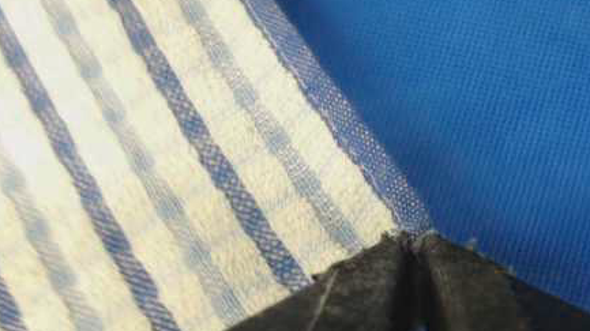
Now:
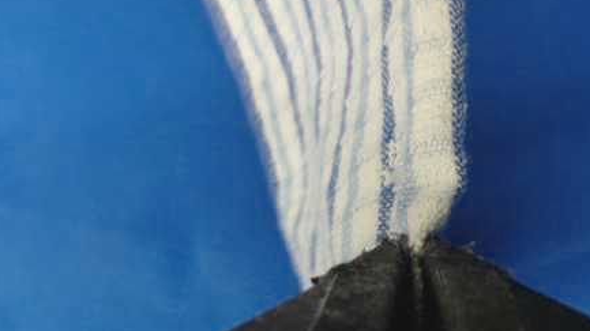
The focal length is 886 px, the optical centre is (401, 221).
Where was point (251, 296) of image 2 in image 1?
out of view
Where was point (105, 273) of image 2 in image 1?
out of view
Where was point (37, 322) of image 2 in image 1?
out of view
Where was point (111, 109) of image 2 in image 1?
out of view
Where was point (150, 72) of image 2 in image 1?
out of view
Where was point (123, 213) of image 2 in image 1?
out of view
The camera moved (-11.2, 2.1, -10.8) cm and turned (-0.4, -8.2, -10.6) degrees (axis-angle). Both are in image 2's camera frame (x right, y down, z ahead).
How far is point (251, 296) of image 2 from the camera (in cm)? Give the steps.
Match in image 1: out of view, so can't triangulate
Estimated depth ≈ 29.8 cm
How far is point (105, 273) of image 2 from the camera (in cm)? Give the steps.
Match in image 1: out of view, so can't triangulate
Estimated depth ≈ 30.5 cm
